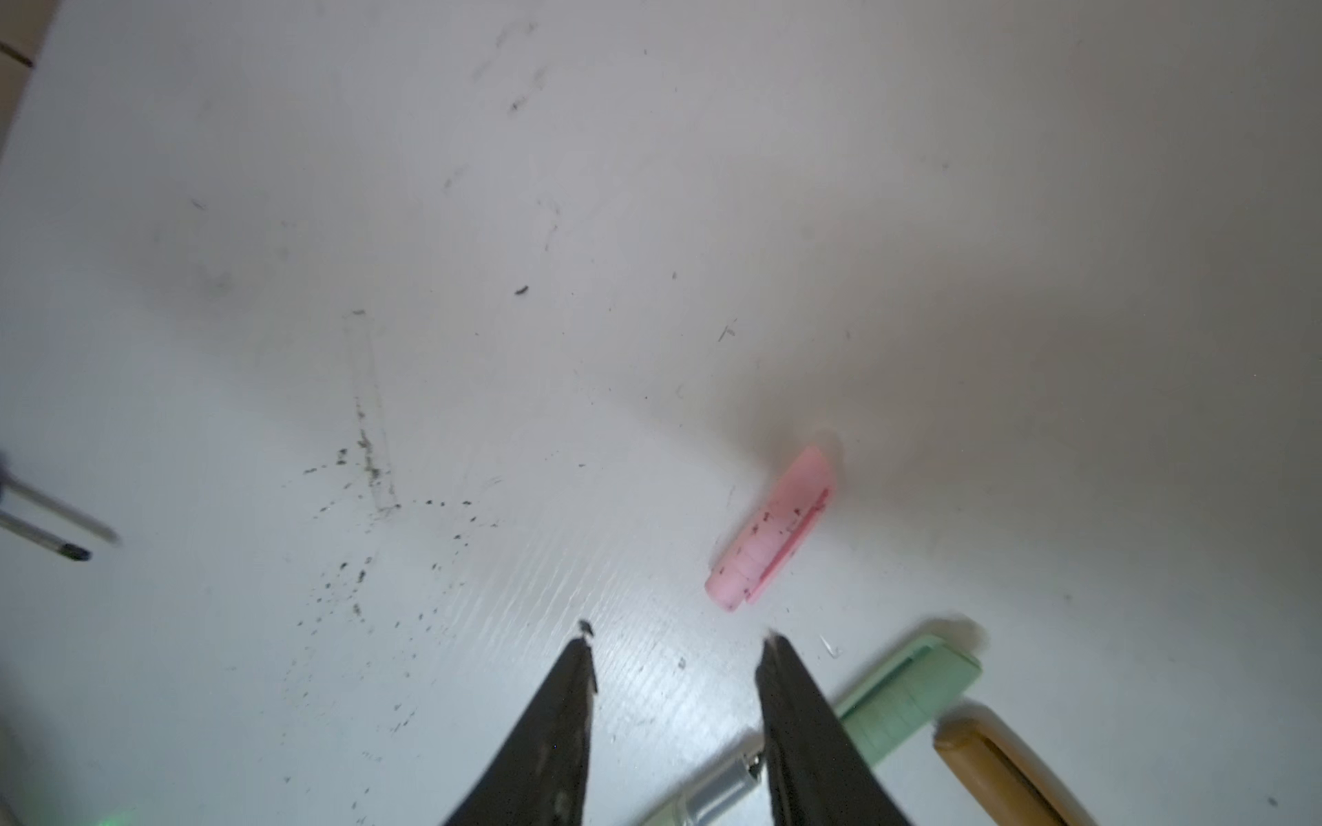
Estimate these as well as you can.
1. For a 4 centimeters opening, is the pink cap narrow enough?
yes
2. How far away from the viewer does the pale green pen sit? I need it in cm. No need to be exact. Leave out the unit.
14
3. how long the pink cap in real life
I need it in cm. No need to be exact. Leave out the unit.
6
